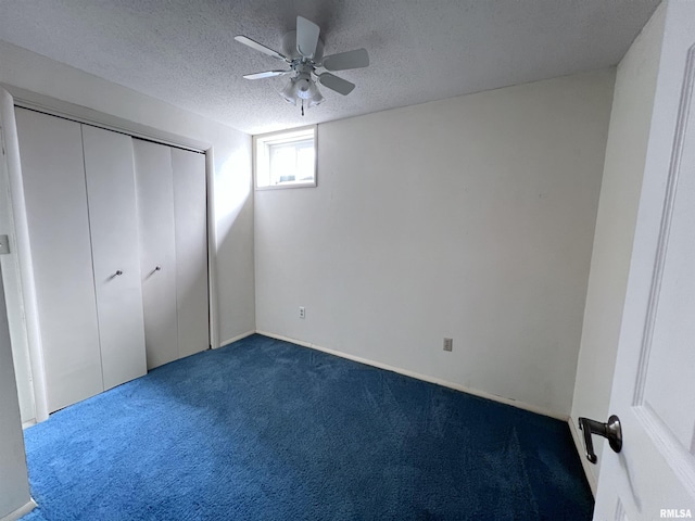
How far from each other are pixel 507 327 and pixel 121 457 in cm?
269

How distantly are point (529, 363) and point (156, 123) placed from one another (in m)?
3.60

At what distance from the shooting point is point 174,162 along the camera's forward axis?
8.89ft

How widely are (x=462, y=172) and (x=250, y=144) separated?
240cm

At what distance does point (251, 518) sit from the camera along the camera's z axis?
136 cm

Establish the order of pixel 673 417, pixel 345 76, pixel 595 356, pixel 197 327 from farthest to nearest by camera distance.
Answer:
pixel 197 327 → pixel 345 76 → pixel 595 356 → pixel 673 417

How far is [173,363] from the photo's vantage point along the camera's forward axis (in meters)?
2.82

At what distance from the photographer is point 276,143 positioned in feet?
11.2

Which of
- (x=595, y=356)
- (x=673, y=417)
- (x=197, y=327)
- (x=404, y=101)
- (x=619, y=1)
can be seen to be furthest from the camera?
(x=197, y=327)

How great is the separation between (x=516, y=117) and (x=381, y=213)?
4.04 ft

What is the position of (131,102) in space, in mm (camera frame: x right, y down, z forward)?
(-1720, -1260, 2314)

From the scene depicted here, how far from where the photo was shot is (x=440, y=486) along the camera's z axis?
153 centimetres

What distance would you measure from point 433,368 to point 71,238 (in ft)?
9.85

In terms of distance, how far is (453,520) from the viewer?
136 cm

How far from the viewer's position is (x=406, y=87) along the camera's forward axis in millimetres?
2158

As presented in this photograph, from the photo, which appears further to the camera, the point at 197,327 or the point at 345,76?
the point at 197,327

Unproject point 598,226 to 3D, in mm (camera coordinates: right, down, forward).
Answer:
(1597, -217, 1843)

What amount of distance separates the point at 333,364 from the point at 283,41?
2570 millimetres

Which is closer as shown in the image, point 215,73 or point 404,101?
point 215,73

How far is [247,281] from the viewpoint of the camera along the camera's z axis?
3.51 meters

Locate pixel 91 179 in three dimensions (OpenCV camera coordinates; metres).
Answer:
(-1.90, -0.60, 2.16)

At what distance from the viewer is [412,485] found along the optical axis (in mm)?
1541

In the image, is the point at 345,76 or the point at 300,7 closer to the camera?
the point at 300,7
